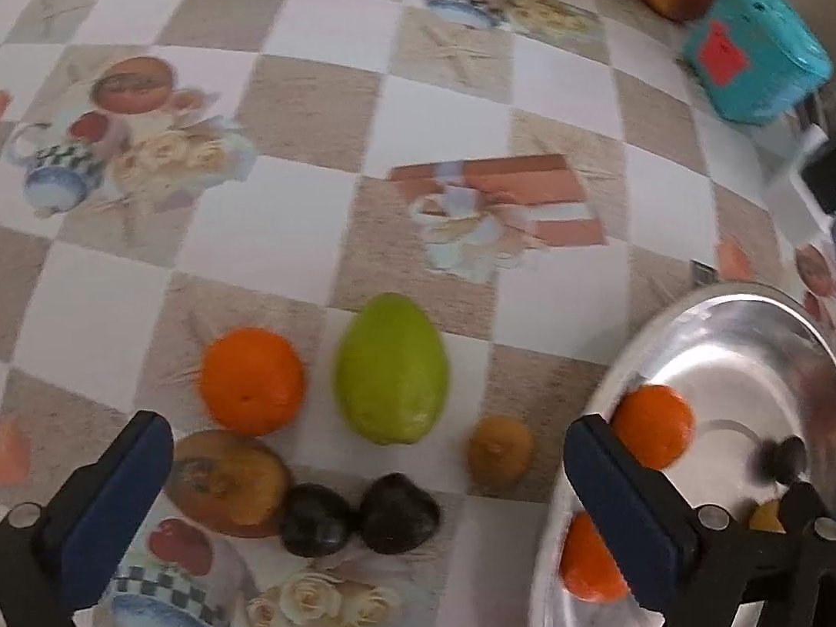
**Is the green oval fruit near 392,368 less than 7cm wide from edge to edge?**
yes

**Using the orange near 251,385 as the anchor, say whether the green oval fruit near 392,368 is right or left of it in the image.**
right

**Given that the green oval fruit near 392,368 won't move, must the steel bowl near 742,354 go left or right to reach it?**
left

